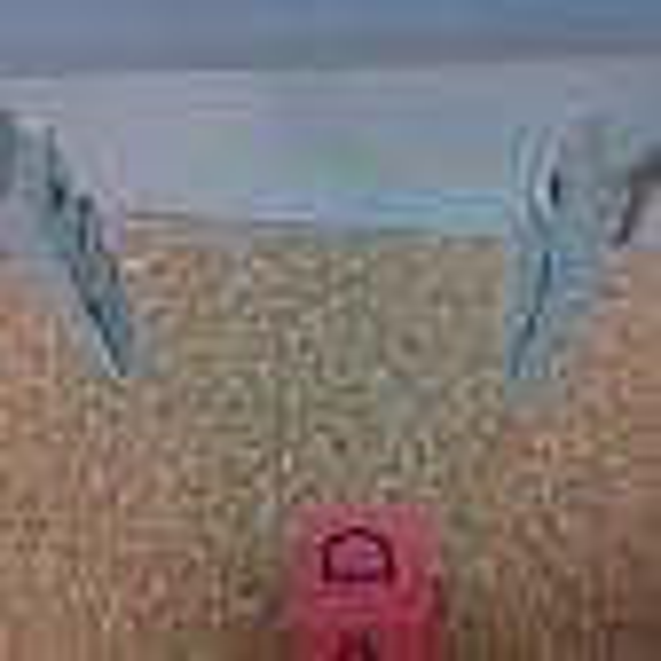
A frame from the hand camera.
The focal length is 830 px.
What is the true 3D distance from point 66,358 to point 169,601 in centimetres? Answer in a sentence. The 3D distance between point 66,358 and point 169,601 comes to 11.4 cm.
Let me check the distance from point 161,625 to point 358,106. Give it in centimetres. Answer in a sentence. Between point 161,625 and point 358,106, the distance is 22.5 cm.
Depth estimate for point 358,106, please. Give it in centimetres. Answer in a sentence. The range from the camera to point 358,106 is 35.9 cm.
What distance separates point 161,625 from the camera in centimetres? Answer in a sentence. Looking through the camera, point 161,625 is about 24.6 cm away.
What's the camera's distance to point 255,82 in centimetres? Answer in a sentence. Point 255,82 is at a depth of 36.0 cm.
